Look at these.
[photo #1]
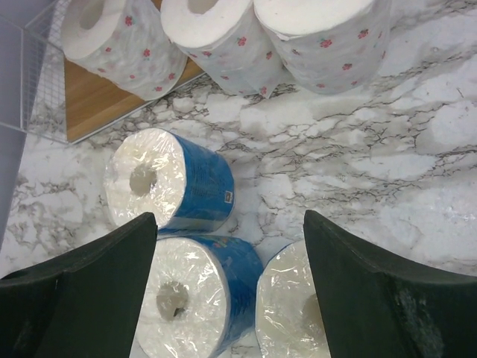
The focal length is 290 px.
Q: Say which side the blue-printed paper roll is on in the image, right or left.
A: Left.
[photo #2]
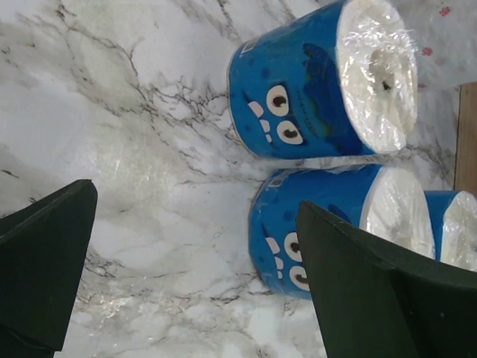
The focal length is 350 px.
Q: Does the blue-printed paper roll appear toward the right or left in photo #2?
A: Right.
